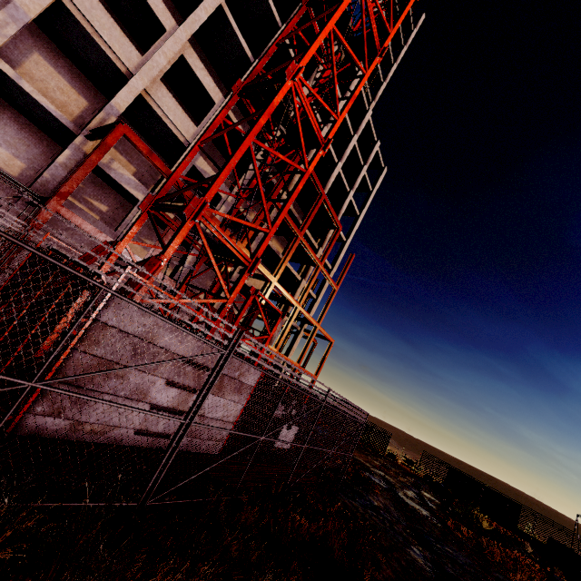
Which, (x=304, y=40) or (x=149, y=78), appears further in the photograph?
(x=149, y=78)

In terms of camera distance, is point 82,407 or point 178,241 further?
point 178,241

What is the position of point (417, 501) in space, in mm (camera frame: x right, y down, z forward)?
(7064, 11773, 16203)

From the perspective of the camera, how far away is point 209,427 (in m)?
4.55

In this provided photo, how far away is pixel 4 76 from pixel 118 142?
645 cm

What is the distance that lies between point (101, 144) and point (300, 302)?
633 inches

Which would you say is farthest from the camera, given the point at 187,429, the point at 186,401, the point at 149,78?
the point at 149,78

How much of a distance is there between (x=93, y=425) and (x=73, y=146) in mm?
14062

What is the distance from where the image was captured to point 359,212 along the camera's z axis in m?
35.9

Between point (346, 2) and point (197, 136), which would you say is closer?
point (346, 2)

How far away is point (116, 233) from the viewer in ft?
51.6

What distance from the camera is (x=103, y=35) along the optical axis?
13.4 m

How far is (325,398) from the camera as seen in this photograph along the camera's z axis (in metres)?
7.50

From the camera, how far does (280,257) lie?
2659cm

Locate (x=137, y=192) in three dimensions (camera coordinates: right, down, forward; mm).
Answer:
(-8450, -5391, 16047)

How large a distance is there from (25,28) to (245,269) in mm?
17776

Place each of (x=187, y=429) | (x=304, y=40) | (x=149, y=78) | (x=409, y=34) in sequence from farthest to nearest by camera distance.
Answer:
(x=409, y=34), (x=149, y=78), (x=304, y=40), (x=187, y=429)

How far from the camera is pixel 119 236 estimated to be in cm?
1572

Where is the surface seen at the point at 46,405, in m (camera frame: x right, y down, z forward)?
(-3.56, 1.68, 4.25)

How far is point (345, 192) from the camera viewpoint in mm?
33094

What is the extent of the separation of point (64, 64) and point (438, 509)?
3279 centimetres

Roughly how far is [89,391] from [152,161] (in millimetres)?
10979

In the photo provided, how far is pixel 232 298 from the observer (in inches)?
329
